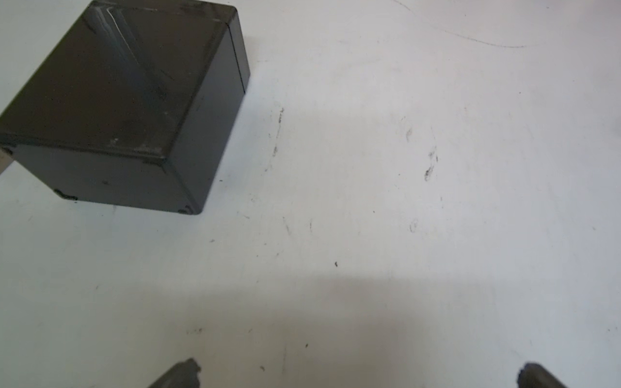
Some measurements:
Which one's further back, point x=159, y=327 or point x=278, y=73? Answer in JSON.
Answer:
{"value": "point x=278, y=73"}
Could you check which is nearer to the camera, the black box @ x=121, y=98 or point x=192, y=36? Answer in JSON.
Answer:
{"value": "black box @ x=121, y=98"}
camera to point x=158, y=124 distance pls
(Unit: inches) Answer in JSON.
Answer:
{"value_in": 6}
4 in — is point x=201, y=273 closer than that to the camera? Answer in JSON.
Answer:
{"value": false}
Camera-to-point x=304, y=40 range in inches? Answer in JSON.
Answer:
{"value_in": 10}
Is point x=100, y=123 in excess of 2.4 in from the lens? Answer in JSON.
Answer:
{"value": true}
